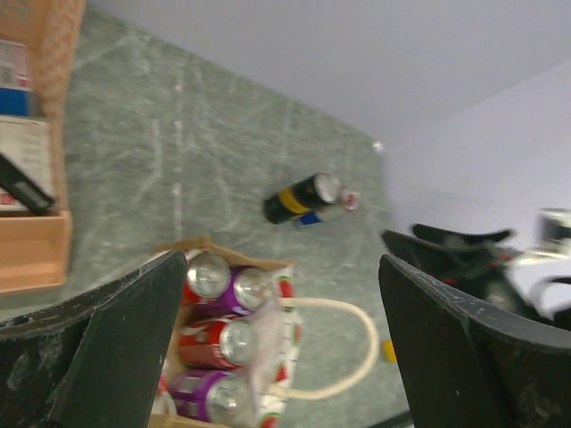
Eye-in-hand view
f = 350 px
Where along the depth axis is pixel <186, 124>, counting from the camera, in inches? Estimated at 23.5 in.
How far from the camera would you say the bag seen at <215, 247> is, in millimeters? The camera is 394 mm from the bag seen at <215, 247>.
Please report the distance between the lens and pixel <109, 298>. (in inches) Looks like 3.6 in.
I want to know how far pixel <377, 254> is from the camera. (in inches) Maybe 34.2 in.
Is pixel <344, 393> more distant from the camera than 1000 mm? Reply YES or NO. NO
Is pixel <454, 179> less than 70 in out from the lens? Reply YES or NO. YES
